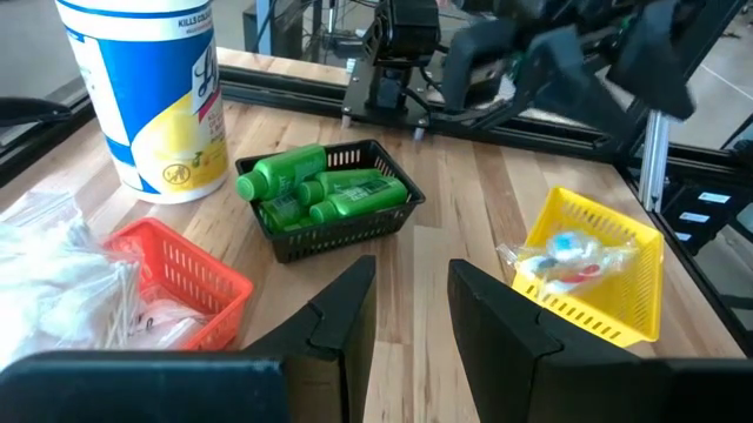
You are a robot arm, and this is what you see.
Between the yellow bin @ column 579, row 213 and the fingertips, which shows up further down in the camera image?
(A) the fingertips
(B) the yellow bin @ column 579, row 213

(A) the fingertips

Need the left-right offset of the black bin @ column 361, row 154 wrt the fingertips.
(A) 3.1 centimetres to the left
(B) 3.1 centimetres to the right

(A) 3.1 centimetres to the left

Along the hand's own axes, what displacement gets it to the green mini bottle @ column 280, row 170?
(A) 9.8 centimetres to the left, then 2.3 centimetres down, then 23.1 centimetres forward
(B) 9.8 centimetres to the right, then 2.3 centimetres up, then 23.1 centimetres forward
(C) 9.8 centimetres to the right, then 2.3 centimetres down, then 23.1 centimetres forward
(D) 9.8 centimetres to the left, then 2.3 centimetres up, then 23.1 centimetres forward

(A) 9.8 centimetres to the left, then 2.3 centimetres down, then 23.1 centimetres forward

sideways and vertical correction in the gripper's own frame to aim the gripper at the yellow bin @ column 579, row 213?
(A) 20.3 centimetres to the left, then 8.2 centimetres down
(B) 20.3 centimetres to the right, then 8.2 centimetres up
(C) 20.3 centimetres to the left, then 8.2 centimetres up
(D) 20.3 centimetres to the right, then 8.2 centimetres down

(D) 20.3 centimetres to the right, then 8.2 centimetres down

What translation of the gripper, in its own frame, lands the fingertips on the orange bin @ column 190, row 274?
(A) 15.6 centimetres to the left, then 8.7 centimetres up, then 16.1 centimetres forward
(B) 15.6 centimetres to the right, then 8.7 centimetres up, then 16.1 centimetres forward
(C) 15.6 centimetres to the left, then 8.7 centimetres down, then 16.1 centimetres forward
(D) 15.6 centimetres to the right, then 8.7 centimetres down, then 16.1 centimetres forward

(C) 15.6 centimetres to the left, then 8.7 centimetres down, then 16.1 centimetres forward

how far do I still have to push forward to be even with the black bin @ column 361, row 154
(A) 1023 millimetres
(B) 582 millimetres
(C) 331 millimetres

(C) 331 millimetres

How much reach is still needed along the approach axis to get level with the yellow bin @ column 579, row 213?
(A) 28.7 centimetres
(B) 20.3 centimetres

(A) 28.7 centimetres

